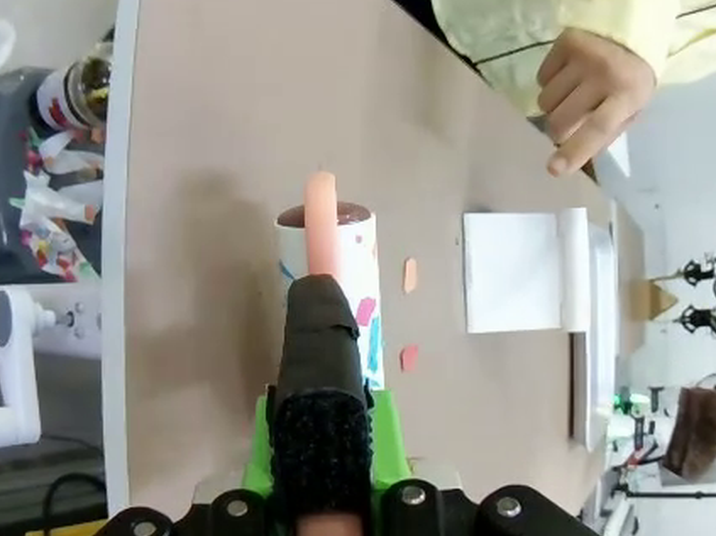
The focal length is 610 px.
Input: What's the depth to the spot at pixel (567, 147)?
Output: 44.3 centimeters
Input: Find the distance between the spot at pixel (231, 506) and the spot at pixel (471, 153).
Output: 47.7 centimeters
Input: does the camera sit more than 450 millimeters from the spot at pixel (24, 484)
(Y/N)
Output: Y
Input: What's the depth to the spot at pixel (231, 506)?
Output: 10.6 centimeters
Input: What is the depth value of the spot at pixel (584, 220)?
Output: 51.1 centimeters
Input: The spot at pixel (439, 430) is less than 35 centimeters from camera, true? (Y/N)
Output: N
